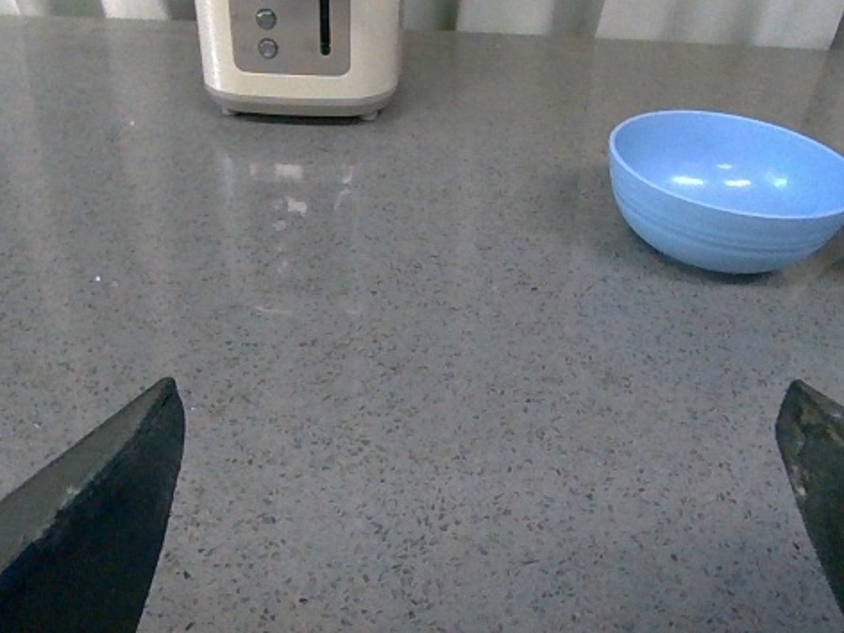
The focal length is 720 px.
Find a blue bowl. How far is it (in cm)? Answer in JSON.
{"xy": [739, 195], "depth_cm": 43.7}
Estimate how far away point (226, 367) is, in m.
0.319
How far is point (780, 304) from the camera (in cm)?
37.4
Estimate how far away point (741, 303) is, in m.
0.374
